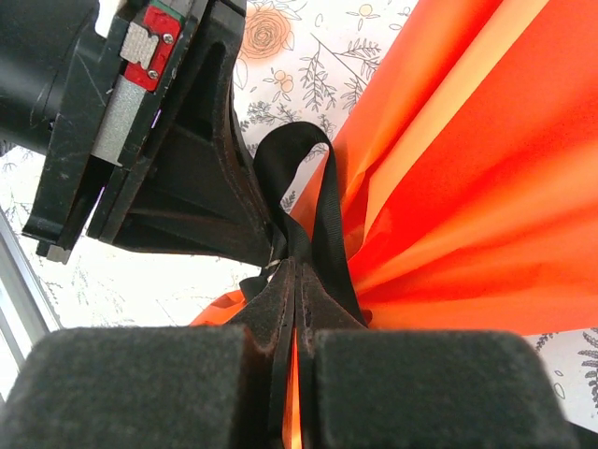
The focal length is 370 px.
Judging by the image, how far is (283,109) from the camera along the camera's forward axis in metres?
0.263

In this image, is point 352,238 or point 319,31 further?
point 319,31

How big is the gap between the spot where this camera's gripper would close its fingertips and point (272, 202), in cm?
4.3

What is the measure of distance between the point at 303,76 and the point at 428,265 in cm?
16.6

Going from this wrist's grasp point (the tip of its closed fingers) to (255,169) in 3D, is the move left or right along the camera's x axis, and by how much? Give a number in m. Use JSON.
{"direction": "left", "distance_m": 0.020}

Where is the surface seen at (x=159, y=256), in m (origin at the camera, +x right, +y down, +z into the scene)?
(-0.103, 0.024, 0.266)

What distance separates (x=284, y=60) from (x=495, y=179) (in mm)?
175

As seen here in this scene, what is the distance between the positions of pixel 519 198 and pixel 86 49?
6.36 inches

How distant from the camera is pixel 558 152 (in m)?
0.153

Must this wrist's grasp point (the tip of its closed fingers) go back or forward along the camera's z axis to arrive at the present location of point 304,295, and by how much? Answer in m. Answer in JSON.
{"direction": "back", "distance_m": 0.044}

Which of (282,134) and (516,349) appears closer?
(516,349)

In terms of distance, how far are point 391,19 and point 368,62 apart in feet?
0.115

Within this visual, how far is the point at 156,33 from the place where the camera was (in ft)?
0.285

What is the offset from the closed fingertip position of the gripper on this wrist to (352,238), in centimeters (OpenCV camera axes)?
(2.7, -1.2, 2.9)

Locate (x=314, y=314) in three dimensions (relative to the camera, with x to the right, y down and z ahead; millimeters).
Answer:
(3, 22, 90)

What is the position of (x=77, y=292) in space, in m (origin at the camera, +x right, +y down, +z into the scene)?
(-0.170, 0.053, 0.277)

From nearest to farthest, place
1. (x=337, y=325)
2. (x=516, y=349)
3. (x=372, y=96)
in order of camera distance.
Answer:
(x=516, y=349), (x=337, y=325), (x=372, y=96)

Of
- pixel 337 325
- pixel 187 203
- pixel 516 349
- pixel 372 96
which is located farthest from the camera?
pixel 372 96

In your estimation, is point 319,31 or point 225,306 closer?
point 225,306

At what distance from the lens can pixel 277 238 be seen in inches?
6.90

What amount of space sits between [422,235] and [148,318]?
0.200m

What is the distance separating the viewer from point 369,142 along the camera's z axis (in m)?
0.168

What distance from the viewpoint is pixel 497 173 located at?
16.6 cm

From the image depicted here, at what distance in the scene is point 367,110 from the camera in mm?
175

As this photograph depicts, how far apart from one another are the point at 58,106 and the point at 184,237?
0.254 feet

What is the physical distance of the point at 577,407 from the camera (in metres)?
0.201

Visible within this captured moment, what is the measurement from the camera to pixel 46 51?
99 mm
